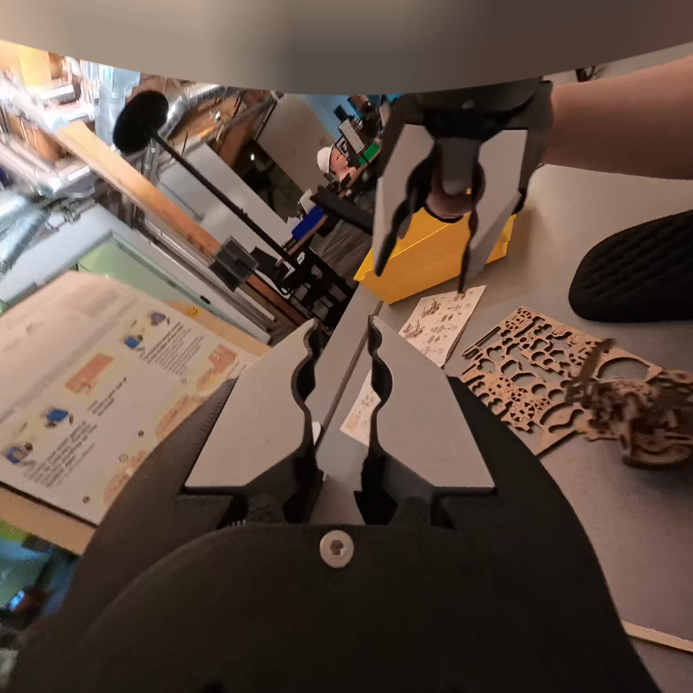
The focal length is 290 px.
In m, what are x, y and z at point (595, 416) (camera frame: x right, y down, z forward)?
(0.182, 0.051, 0.213)

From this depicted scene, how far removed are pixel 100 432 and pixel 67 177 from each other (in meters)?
3.312

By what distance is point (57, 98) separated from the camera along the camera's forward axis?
2275 millimetres

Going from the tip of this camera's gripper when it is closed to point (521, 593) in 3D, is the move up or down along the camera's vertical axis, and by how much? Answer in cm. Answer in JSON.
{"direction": "down", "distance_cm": 5.3}

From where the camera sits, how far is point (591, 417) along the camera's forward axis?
0.791 feet

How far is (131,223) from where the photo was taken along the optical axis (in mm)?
3968

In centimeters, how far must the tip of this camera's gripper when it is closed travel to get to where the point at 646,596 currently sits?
23.7

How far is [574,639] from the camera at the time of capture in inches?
1.60

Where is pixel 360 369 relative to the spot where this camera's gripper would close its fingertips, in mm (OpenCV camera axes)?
(29, 59, 420)

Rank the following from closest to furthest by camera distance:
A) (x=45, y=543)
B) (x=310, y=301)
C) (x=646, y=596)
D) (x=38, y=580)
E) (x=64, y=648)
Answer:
(x=64, y=648)
(x=646, y=596)
(x=310, y=301)
(x=38, y=580)
(x=45, y=543)

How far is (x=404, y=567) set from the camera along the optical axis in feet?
0.157

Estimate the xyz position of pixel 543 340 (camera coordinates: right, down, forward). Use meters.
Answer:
(0.218, -0.007, 0.321)

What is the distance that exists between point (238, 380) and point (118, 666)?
0.064 metres

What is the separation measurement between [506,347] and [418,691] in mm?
365

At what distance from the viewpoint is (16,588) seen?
3.729 m

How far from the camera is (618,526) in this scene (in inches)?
7.66

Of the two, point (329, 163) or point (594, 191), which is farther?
point (329, 163)

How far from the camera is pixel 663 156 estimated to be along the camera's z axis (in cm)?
23.5

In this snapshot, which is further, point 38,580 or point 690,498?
point 38,580

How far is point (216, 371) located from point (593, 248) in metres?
0.530

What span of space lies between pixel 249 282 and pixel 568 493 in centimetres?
275.3

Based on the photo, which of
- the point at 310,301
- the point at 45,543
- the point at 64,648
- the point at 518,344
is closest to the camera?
the point at 64,648

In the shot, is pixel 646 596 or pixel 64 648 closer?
pixel 64 648

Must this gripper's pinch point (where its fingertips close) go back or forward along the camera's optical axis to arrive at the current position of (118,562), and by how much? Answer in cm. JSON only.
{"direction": "back", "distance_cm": 10.1}

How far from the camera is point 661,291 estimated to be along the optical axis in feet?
0.823

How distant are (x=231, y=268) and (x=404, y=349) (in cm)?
248.5

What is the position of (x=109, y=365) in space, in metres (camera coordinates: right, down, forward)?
(-0.335, 0.027, 0.412)
